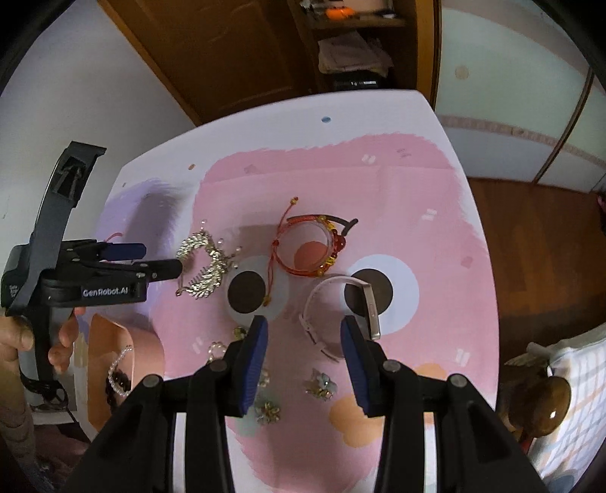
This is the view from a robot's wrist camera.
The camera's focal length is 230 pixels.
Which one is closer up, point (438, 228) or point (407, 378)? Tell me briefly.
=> Looks like point (407, 378).
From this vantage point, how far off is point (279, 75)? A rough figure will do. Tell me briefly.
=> Approximately 1.01m.
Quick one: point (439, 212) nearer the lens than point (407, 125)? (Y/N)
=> Y
